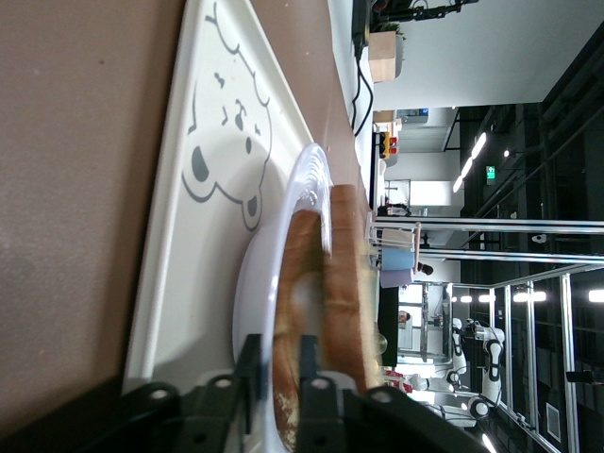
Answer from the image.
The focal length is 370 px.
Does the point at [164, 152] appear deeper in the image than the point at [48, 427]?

yep

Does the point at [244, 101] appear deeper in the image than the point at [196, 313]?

yep

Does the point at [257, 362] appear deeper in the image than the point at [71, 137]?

yep

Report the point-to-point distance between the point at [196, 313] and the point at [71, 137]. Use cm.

9.7

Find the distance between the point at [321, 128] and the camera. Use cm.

45.8

